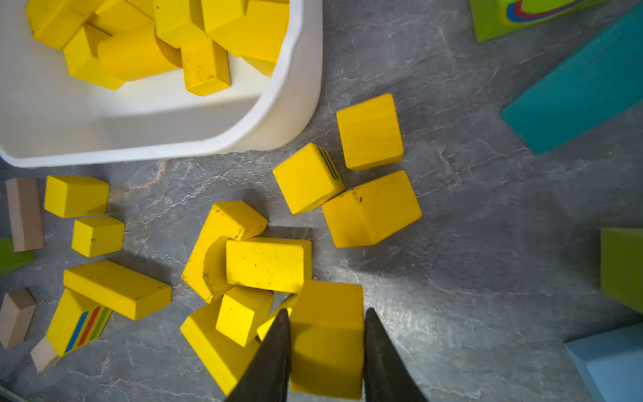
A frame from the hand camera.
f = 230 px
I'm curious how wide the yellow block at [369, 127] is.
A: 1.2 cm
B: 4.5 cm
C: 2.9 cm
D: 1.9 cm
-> C
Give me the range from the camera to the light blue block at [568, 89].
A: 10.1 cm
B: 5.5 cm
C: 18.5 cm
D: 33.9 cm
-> A
